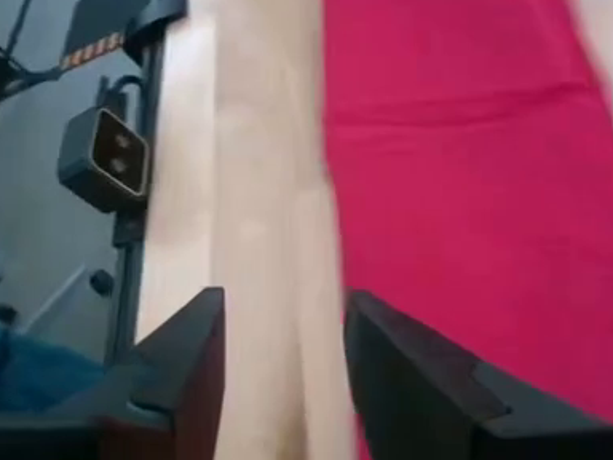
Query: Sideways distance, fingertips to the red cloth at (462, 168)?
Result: right by 86mm
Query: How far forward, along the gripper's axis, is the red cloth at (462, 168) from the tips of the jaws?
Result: 124mm
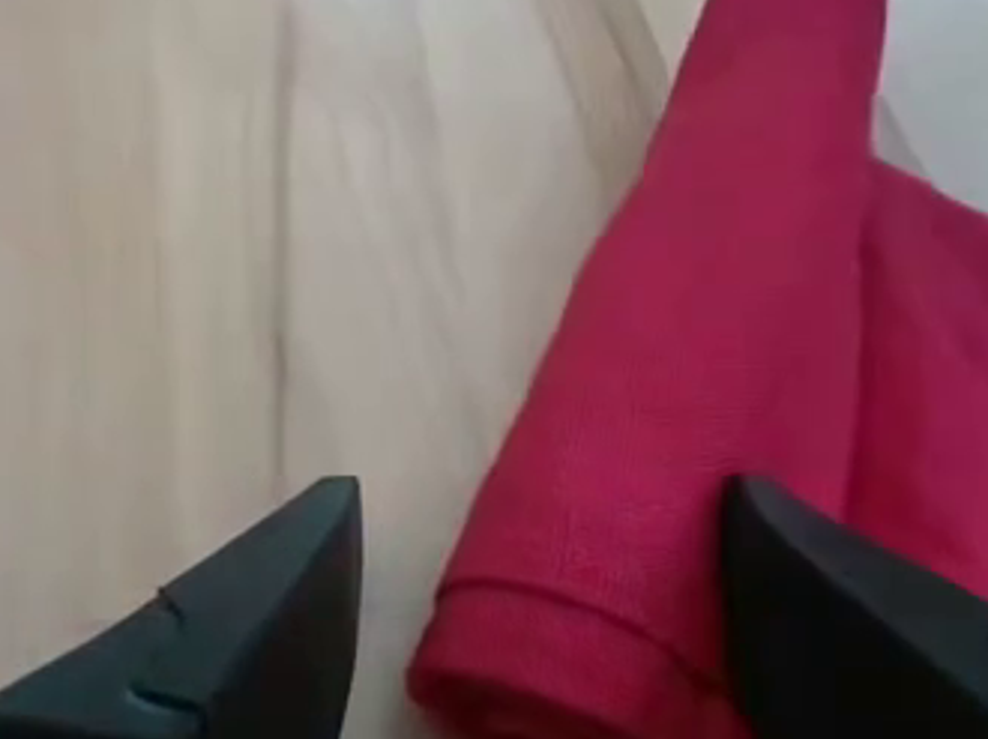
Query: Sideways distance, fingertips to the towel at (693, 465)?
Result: right by 15mm
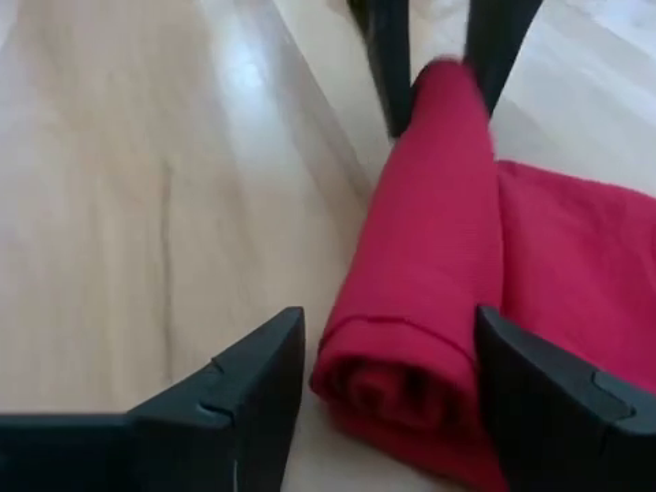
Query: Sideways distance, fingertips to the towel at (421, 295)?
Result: right by 5mm
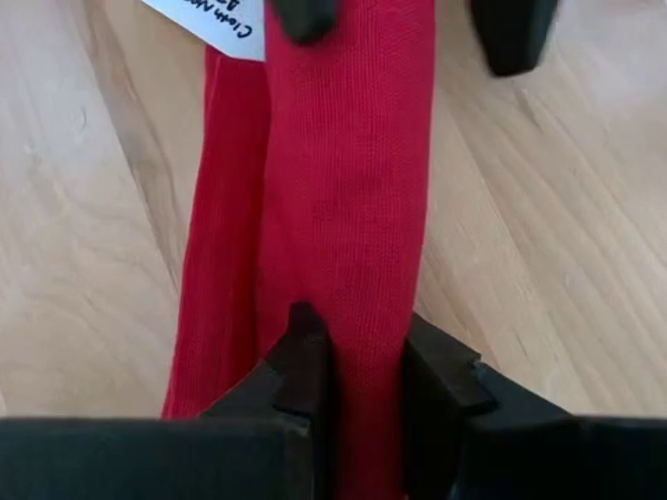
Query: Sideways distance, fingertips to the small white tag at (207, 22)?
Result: left by 43mm
